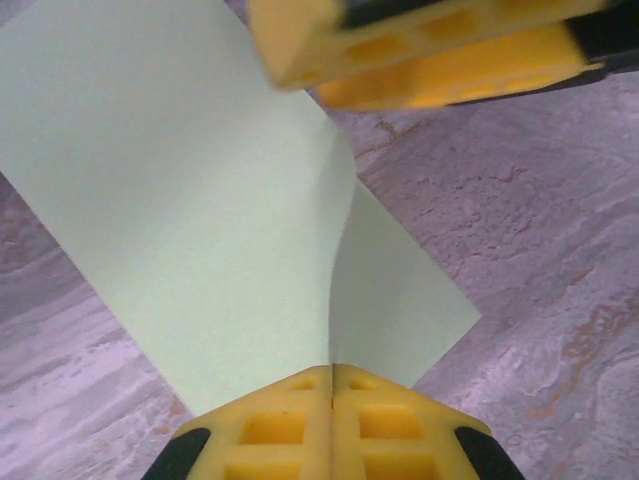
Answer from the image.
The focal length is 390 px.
**Question:** I need to know: is the spot at (528, 132) over 27 centimetres from the camera? True or false?
**Answer:** false

**Question:** Can you estimate how far the spot at (196, 93) is from the spot at (528, 132)?
**Answer:** The vector from the spot at (528, 132) to the spot at (196, 93) has a length of 13.6 centimetres.

**Question:** Give me the range from the camera to the spot at (81, 351).
**Answer:** Along the camera's viewing axis, the spot at (81, 351) is 13.1 centimetres out.

**Question:** Is the distance from the camera to the spot at (196, 93) smaller than the distance from the camera to the spot at (77, 438)? True or false?
**Answer:** false

**Question:** I'm wondering how far the spot at (81, 351) is from the spot at (534, 344).
**Answer:** Taking depth into account, the spot at (534, 344) and the spot at (81, 351) are 16.0 centimetres apart.

